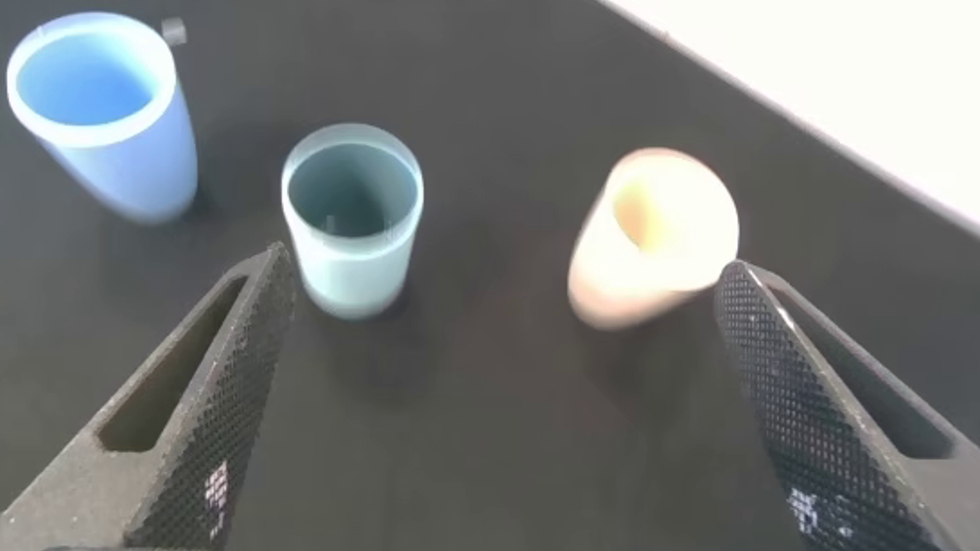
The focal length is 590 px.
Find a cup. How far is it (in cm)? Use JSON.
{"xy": [97, 104], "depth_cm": 34.4}
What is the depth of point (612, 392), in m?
0.387
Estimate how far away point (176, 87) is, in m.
0.309
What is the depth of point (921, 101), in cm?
46.4
